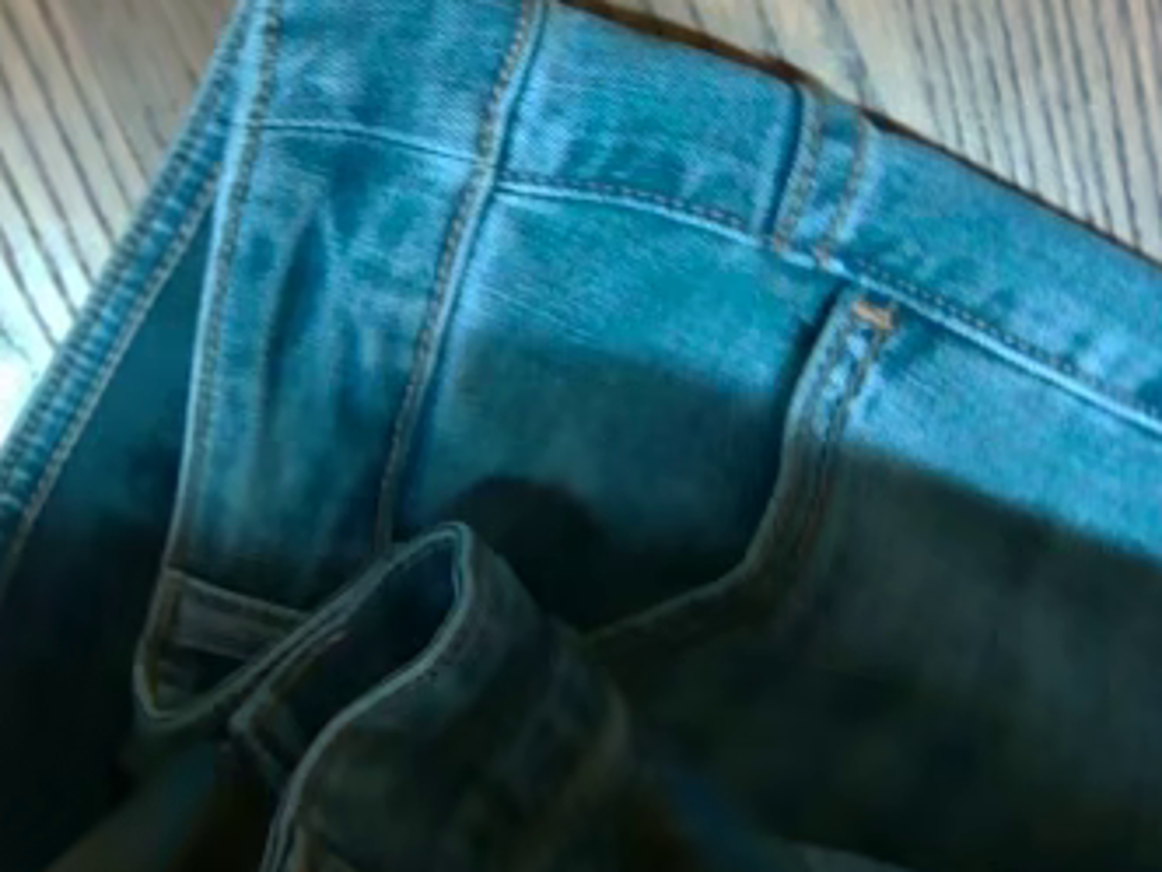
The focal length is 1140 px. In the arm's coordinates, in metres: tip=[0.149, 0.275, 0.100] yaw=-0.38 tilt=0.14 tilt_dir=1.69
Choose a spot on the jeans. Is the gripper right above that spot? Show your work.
Jeans: at (614, 446)
Where the gripper would land: (475, 420)
Gap right in the picture ≈ 0.022 m
Gap up in the picture ≈ -0.005 m
Picture right, in the arm's axes = (cos(yaw), sin(yaw)) = (cos(-0.38), sin(-0.38)) = (0.929, -0.371)
Picture up, in the arm's axes = (-sin(yaw), cos(yaw)) = (0.371, 0.929)
Move = gap right × picture right + gap up × picture up = 0.022 × (0.929, -0.371) + (-0.005) × (0.371, 0.929) = (0.019, -0.013) m
Goal = tip + move = (0.149, 0.275) + (0.019, -0.013) = (0.168, 0.262) m
Length of the move = √(0.019² + (-0.013)²) = 0.023 m
Lined up (within 0.02 m)? 0.023 ≥ 0.02, so no
